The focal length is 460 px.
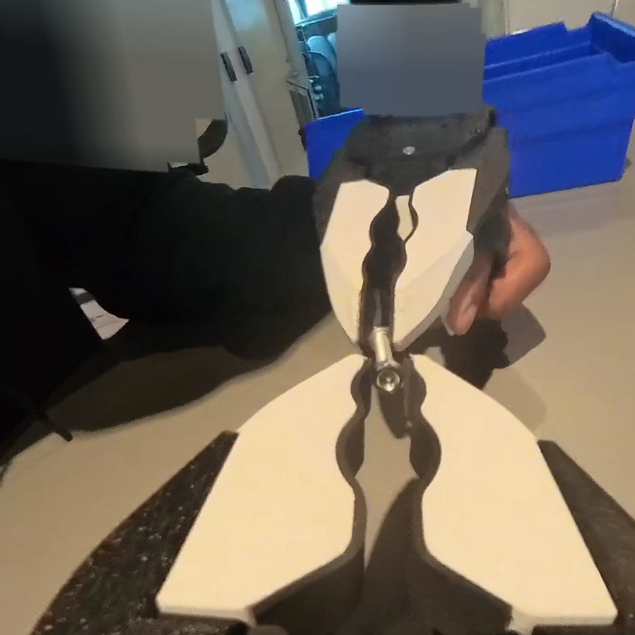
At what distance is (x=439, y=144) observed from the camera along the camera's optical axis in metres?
0.225

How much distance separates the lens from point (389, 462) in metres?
0.224

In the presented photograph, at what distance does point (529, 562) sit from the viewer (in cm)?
5.9

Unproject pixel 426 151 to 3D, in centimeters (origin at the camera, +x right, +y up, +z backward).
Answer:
(5.3, 7.6, -22.6)

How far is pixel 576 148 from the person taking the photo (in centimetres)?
39.6

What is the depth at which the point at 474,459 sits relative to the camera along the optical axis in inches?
3.16

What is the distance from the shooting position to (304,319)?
0.371 m

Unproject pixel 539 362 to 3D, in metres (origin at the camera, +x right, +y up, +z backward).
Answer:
(0.128, -0.027, -0.247)

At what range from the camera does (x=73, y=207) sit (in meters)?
0.383

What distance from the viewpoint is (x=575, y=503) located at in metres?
0.068

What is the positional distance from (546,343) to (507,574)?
23.0 cm

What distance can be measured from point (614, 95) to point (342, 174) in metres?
0.271

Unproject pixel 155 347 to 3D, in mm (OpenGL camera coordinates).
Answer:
(-130, -30, -405)

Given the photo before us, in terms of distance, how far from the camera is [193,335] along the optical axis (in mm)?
402

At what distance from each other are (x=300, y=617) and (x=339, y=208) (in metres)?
0.188
